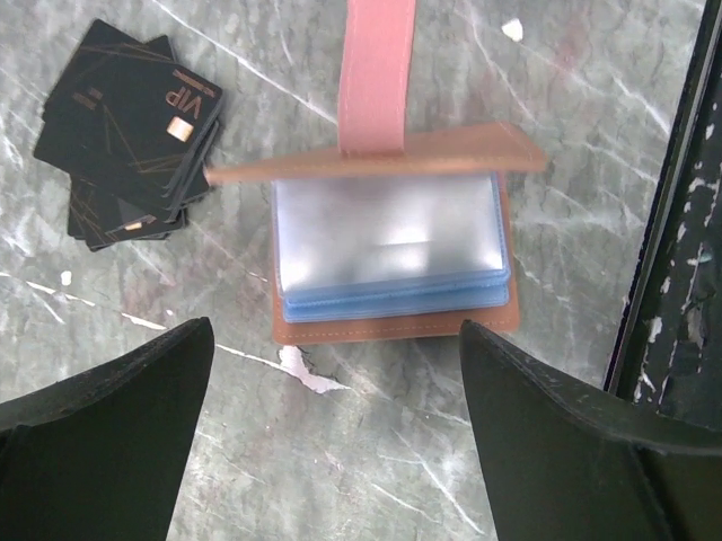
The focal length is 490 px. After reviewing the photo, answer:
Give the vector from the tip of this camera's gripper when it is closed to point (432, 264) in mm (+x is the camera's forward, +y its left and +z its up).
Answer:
(48, -37, 21)

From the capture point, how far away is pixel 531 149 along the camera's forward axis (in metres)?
0.203

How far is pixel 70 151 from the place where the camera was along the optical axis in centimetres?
24.0

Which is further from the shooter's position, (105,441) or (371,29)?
(371,29)

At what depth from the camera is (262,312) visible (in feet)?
0.734

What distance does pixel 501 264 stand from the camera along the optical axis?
19.4cm

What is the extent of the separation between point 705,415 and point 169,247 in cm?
24.0

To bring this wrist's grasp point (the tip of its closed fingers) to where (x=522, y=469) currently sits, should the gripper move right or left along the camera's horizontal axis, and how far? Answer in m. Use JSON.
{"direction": "right", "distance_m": 0.039}

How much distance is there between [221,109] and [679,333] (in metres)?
0.224

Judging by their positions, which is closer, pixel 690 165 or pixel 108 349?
pixel 690 165

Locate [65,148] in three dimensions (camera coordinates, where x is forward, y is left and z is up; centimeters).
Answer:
(24.0, 14.8, 6.1)

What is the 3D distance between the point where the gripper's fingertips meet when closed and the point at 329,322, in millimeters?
67

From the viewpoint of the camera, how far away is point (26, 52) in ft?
0.850

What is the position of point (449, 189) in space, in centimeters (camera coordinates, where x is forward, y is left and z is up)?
(19.4, -3.5, 3.2)

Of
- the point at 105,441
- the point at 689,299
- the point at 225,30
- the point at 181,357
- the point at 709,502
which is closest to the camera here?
the point at 709,502

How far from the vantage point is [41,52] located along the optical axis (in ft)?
0.845

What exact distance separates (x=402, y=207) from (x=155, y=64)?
14.4 cm

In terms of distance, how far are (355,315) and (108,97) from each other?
0.536 ft

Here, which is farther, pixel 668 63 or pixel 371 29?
pixel 668 63

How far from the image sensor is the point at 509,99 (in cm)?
21.2

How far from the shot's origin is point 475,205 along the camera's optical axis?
19.5cm

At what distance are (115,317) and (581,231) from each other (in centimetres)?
21.8

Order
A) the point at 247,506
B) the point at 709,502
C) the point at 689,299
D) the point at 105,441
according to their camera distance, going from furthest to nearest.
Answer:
the point at 247,506
the point at 689,299
the point at 105,441
the point at 709,502

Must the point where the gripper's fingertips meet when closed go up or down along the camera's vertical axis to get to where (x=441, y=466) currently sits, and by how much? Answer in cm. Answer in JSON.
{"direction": "down", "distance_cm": 6.4}

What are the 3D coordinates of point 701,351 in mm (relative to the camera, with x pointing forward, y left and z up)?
(190, -133, -32)

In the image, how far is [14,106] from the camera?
25.8 centimetres

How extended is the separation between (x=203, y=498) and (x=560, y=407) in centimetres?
19.3
